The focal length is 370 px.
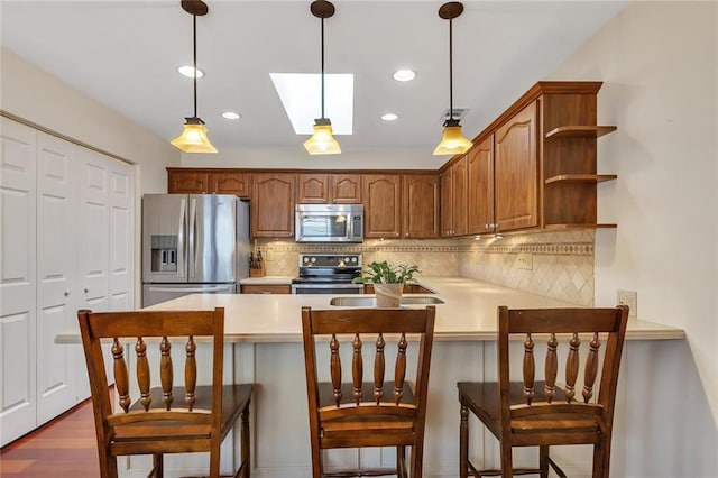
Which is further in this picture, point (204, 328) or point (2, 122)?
point (2, 122)

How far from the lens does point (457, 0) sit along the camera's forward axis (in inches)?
64.5

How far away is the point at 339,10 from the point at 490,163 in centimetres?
139

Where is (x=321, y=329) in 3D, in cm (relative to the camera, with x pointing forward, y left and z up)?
(114, 12, -28)

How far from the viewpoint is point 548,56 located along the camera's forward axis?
2123 mm

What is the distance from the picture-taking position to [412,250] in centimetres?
432

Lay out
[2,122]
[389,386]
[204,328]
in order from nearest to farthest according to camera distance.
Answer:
[204,328], [389,386], [2,122]

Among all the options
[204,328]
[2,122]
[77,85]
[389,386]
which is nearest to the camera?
[204,328]

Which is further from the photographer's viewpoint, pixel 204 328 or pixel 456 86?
pixel 456 86

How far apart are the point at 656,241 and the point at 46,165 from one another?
3468mm

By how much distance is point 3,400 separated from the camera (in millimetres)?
2178

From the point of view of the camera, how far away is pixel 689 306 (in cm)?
142

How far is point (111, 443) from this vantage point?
1188 millimetres

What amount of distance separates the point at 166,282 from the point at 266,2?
2.64 meters

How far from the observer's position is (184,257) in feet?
11.1

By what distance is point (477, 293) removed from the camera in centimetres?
270

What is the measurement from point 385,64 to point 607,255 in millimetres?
1600

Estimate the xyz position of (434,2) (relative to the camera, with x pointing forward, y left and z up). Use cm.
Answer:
(167, -34, 106)

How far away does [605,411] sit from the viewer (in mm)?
1235

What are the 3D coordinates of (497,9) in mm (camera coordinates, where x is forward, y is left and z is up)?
(1706, -638, 1056)

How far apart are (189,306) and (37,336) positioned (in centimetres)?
124

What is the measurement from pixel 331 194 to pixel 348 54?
208 cm

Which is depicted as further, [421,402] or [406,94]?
[406,94]
